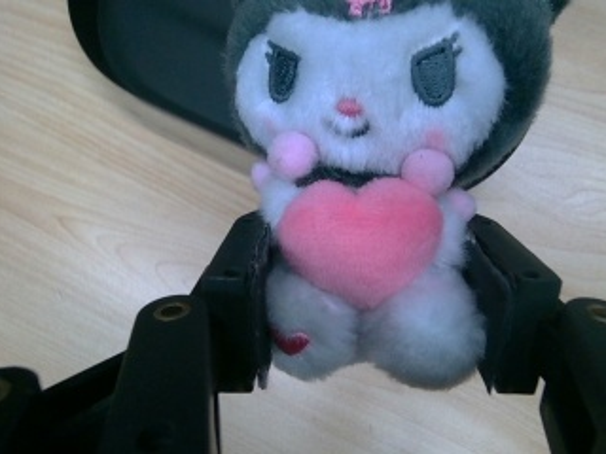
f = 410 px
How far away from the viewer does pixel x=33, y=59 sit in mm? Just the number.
298
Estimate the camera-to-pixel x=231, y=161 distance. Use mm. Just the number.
273
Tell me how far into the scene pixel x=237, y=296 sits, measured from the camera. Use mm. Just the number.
74
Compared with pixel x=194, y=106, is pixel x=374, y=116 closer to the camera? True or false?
true
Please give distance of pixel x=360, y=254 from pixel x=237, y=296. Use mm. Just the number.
23
